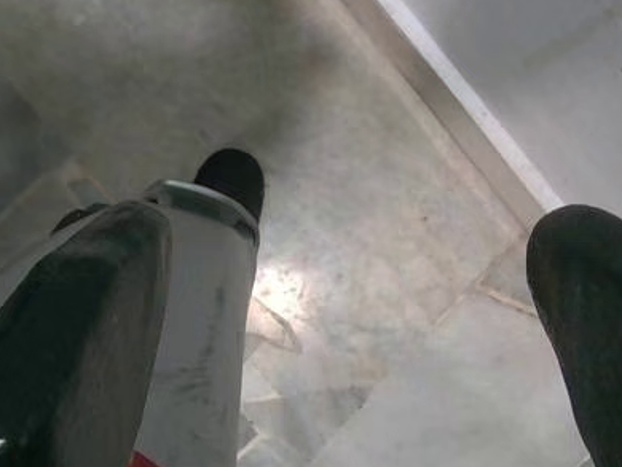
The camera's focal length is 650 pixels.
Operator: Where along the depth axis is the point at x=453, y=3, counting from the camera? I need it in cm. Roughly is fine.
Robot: Its depth is about 45cm.
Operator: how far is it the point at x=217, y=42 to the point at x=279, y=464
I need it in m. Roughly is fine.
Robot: approx 0.43m
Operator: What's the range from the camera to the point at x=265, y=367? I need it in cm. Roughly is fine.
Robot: I'd say 66cm.
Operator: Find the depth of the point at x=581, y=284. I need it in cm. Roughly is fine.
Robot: It's about 8cm away.
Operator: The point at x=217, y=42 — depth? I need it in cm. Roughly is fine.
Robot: The point at x=217, y=42 sits about 62cm away.
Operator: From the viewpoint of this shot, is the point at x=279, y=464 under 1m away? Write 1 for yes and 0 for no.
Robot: 1
